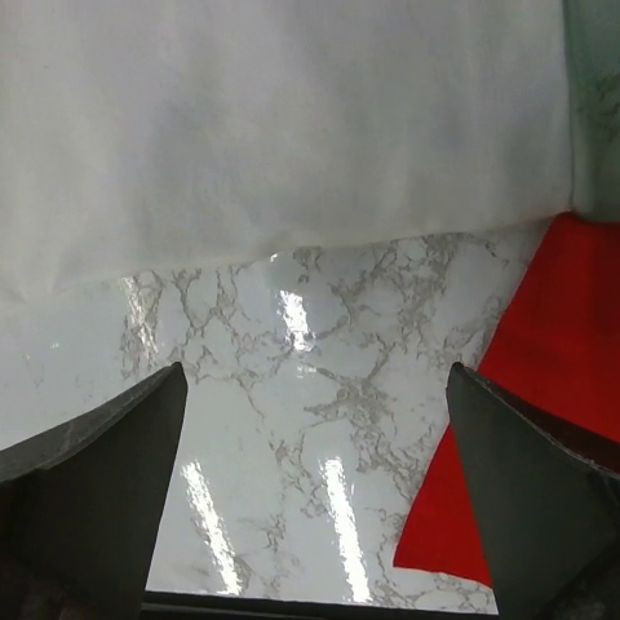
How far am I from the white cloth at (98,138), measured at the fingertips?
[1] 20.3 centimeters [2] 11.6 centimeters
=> [2]
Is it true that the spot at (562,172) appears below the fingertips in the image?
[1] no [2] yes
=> [1]
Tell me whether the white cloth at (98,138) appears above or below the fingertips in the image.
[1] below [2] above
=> [2]
